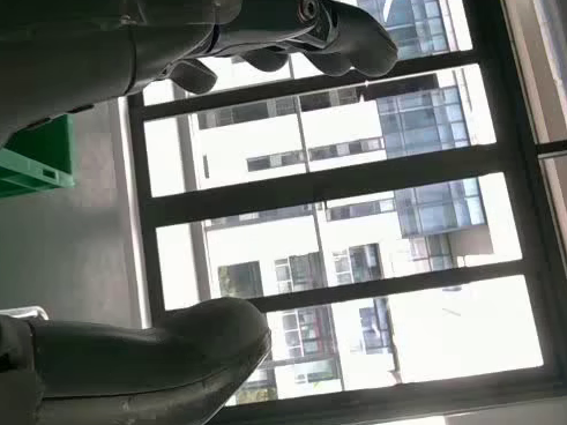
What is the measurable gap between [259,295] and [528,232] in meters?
1.144

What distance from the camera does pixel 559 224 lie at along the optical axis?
1997mm

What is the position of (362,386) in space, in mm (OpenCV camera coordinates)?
(323, 718, 2094)

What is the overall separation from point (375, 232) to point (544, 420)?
95.2 centimetres

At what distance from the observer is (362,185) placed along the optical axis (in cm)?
219.8

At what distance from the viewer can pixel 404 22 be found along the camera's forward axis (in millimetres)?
2245

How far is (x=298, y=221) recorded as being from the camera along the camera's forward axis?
7.322 ft

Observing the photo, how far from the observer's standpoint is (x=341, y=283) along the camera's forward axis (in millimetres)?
2168

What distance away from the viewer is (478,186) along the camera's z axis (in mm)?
2122

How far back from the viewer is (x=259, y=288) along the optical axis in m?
2.220

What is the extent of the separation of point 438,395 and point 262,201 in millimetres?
1073

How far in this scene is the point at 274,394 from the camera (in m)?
2.137

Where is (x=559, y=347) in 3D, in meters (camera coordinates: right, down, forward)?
(1.059, 0.516, 1.948)

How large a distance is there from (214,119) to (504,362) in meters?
1.624

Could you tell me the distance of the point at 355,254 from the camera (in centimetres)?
218.0

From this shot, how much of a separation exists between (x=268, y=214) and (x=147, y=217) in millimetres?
562

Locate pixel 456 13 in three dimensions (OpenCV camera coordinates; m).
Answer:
(0.774, -0.892, 2.203)

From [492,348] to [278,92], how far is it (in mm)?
1423
